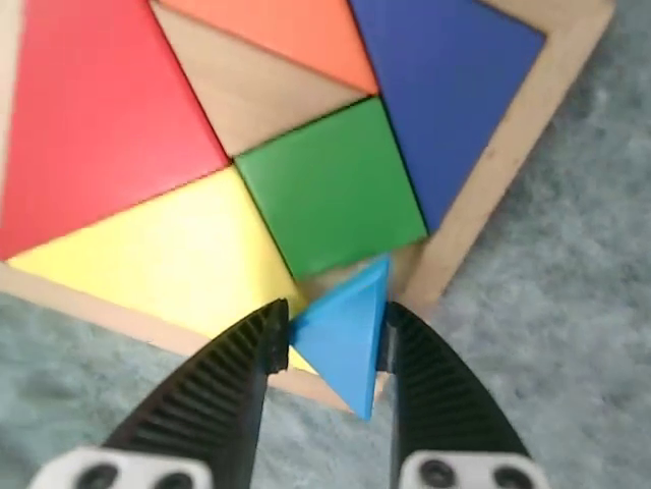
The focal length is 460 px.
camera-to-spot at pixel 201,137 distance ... 112 mm
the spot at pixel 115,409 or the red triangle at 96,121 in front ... The red triangle at 96,121
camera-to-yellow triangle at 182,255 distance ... 128 mm
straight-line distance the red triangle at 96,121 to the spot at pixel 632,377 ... 168 mm
